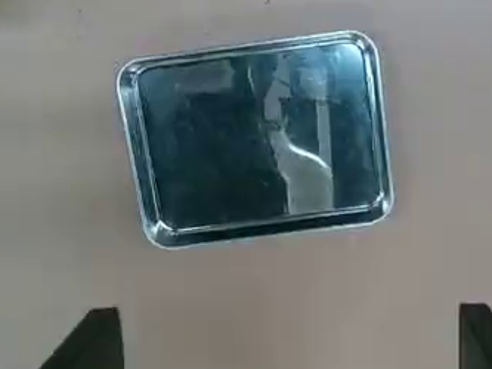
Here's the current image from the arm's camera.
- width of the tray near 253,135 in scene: 10.5 inches
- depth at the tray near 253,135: 23.5 inches
